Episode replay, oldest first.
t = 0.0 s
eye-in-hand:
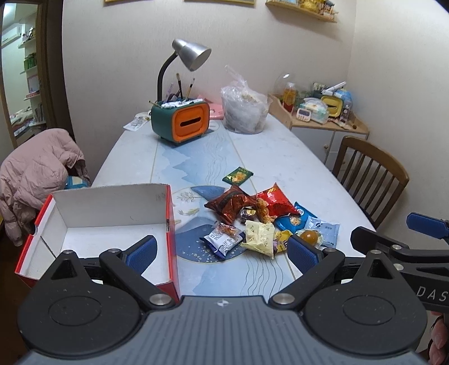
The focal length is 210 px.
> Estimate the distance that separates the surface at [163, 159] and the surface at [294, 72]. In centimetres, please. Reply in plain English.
Estimated: 97 cm.
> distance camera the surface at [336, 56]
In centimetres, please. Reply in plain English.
Looks like 103 cm.
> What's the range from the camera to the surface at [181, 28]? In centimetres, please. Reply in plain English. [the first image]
The depth is 86 cm.
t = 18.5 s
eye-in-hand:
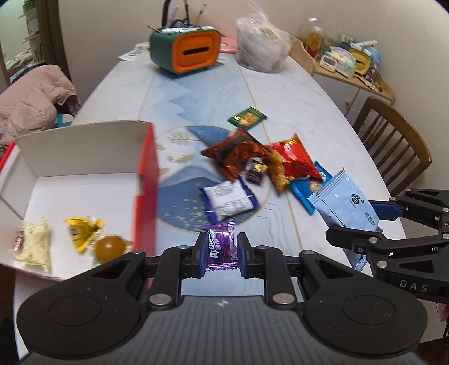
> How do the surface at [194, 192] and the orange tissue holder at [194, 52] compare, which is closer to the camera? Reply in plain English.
The surface at [194, 192] is nearer.
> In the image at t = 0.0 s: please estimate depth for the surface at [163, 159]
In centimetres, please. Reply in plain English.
Roughly 67 cm.
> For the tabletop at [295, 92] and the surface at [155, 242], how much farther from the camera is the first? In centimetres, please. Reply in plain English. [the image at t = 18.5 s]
by 32 cm
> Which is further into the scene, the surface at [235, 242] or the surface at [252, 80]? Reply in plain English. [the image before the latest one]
The surface at [252, 80] lies farther out.
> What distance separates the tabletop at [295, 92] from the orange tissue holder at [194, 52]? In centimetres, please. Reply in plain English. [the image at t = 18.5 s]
Somewhere around 34 cm.
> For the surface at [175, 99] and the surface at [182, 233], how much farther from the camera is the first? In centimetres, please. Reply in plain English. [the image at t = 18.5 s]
20 cm.
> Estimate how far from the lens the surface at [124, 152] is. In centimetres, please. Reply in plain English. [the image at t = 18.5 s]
The surface at [124, 152] sits about 30 cm away.
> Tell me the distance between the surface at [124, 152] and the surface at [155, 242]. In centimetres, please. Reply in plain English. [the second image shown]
Around 15 cm.
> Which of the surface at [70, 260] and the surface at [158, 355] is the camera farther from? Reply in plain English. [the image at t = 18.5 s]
Probably the surface at [70, 260].
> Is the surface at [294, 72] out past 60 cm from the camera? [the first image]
Yes
